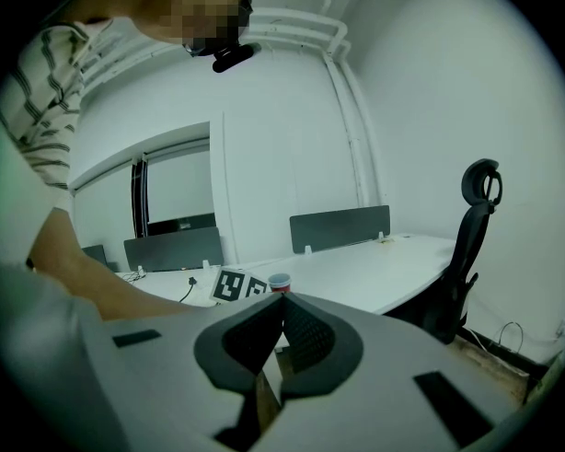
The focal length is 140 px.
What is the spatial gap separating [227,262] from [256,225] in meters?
0.319

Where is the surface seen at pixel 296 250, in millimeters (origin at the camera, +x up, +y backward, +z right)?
(-154, -850, 88)

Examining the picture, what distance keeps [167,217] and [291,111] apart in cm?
130.8

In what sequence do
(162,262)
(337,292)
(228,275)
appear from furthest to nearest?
1. (162,262)
2. (337,292)
3. (228,275)

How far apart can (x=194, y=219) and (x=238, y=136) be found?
2.306 feet

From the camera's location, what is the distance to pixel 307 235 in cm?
85.0

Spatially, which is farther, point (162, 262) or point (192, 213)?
point (192, 213)

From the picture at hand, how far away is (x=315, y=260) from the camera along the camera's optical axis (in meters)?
0.744

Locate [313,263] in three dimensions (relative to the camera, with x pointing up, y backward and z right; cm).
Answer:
(-19.7, -70.0, 16.0)

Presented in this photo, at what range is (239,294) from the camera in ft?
0.697

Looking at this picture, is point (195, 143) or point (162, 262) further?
point (195, 143)

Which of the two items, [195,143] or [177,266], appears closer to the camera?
[177,266]

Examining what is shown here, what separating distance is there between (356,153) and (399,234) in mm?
752

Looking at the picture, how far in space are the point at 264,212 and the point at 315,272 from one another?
512 mm

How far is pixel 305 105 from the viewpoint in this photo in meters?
0.918

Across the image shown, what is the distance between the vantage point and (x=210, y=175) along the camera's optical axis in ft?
3.235

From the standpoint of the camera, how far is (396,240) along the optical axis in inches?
32.05

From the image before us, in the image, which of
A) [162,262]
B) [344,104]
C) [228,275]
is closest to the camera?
[228,275]

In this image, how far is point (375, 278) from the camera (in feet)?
1.452

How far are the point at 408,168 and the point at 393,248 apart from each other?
646 millimetres

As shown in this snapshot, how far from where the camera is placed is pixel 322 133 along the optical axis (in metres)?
0.955

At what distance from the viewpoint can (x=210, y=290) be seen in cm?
50.7

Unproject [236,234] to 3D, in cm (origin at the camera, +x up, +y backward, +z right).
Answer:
(-5.5, -89.3, -30.7)
